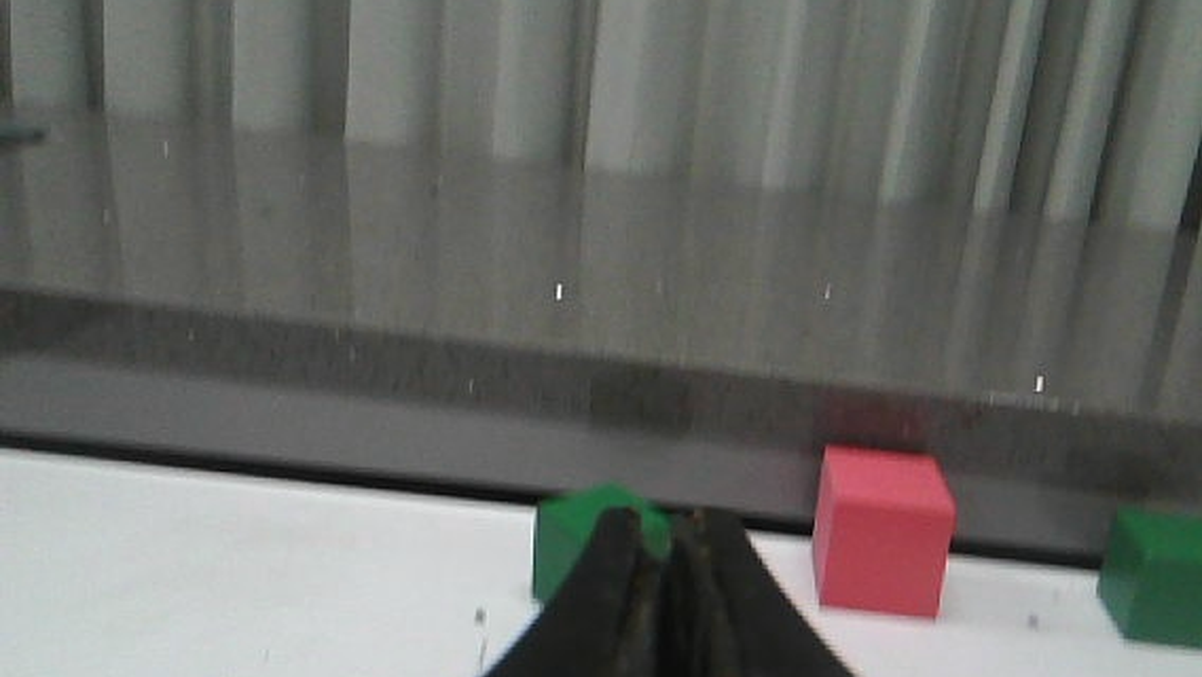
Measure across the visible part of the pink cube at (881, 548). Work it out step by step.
True size ≈ 8.3 cm
Endpoints: (875, 609), (892, 453)
Size in the image = √((892 - 875)² + (609 - 453)²) = 157 px
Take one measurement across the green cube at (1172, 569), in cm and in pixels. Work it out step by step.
True size ≈ 6.6 cm
Endpoints: (1162, 641), (1180, 516)
Size in the image = √((1180 - 1162)² + (641 - 516)²) = 126 px
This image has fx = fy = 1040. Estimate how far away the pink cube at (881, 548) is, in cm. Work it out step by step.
Depth = focal length · true size / size in the image = 1040 · 8.3 / 157 = 55.0 cm
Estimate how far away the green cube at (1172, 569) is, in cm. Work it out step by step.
Depth = focal length · true size / size in the image = 1040 · 6.6 / 126 = 54.5 cm
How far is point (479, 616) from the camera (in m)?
0.49
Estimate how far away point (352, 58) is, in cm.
117.3
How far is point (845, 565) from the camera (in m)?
0.52
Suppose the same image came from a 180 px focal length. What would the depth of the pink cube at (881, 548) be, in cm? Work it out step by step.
Depth = focal length · true size / size in the image = 180 · 8.3 / 157 = 9.5 cm
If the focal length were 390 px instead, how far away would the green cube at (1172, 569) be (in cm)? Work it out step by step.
Depth = focal length · true size / size in the image = 390 · 6.6 / 126 = 20.4 cm
